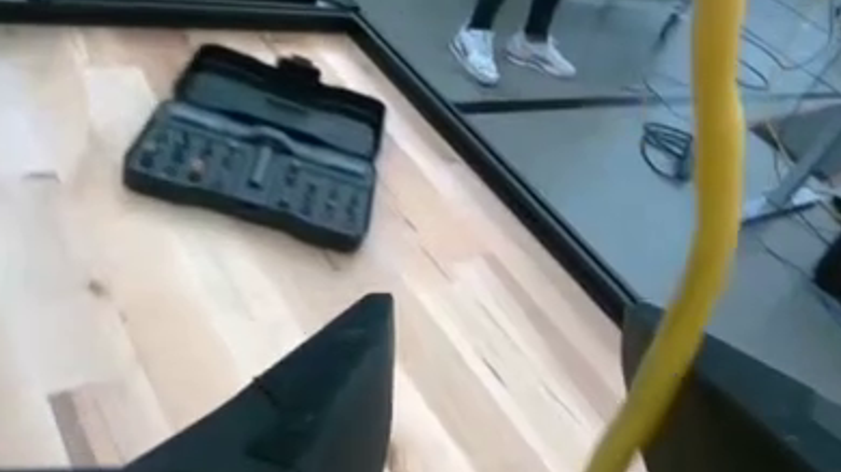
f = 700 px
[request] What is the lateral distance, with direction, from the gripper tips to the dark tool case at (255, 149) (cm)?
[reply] 14.4 centimetres left.
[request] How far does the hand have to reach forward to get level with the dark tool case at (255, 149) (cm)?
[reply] 36.8 centimetres.
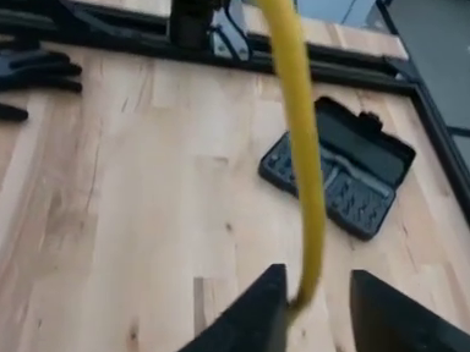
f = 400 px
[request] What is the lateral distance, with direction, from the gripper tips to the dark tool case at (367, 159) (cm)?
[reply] 9.9 centimetres right.
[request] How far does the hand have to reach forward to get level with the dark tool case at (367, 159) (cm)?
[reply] 42.0 centimetres.
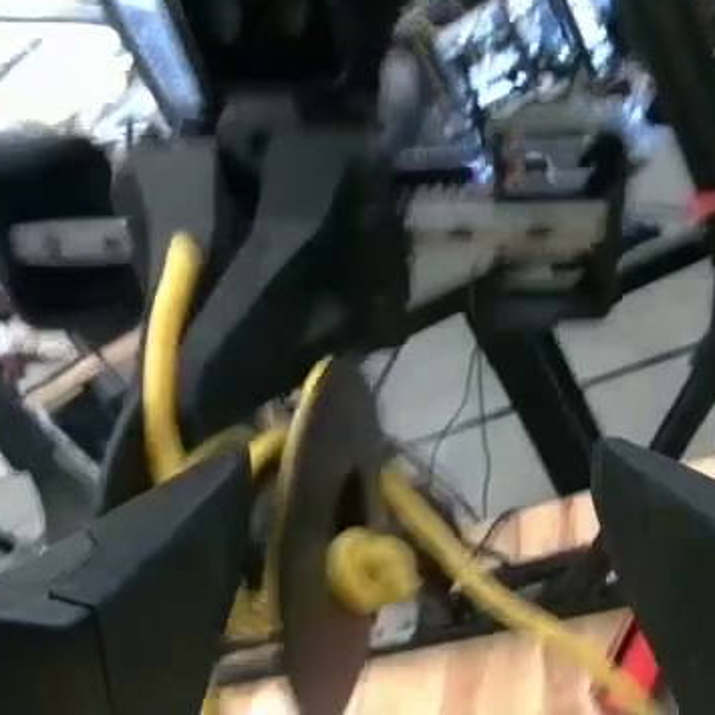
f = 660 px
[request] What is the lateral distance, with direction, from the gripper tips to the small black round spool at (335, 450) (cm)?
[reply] 1.7 centimetres left.
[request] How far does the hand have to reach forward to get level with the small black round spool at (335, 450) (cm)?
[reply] 1.3 centimetres.
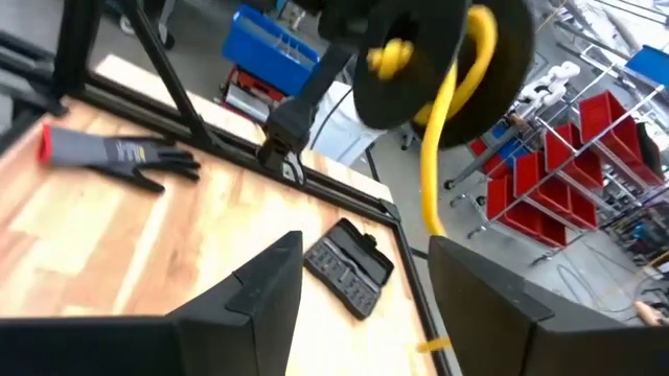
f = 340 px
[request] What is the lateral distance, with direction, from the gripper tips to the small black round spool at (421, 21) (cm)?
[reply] 2.0 centimetres right.
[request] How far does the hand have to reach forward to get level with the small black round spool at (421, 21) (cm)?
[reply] 3.8 centimetres.
